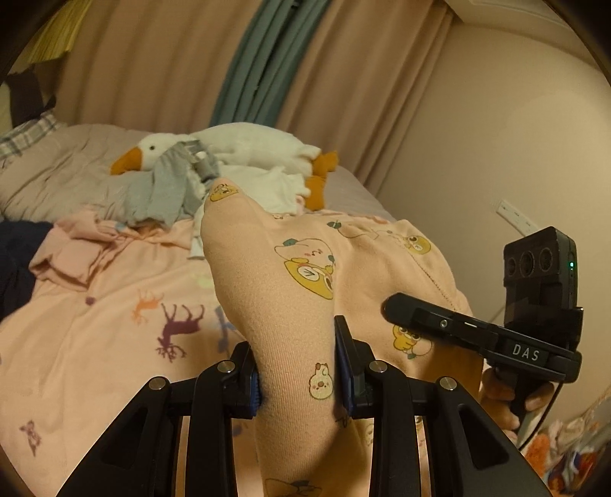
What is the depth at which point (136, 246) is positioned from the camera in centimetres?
44.9

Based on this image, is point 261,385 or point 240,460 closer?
point 261,385

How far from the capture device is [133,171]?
0.54 meters

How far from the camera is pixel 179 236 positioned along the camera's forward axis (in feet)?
1.61

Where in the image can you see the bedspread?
(96,329)

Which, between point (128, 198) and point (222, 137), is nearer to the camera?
point (128, 198)

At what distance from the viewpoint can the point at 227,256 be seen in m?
0.10

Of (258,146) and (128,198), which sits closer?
(128,198)

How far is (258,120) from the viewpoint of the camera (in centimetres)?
108.6

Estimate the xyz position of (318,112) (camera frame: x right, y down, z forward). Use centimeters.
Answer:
(8.0, -86.8, 117.7)

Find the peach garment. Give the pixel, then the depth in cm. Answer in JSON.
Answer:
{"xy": [306, 275], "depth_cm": 10.3}

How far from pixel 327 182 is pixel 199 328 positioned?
0.95 metres

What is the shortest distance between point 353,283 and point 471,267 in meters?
1.30

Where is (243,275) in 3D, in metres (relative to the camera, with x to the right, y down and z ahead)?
(-0.025, 0.006, 0.093)

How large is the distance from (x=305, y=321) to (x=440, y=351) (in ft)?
0.33

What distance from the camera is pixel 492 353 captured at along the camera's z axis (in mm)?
97

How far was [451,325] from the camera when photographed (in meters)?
0.11

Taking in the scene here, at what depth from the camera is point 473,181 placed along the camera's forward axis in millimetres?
1055

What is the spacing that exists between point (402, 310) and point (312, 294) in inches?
2.65
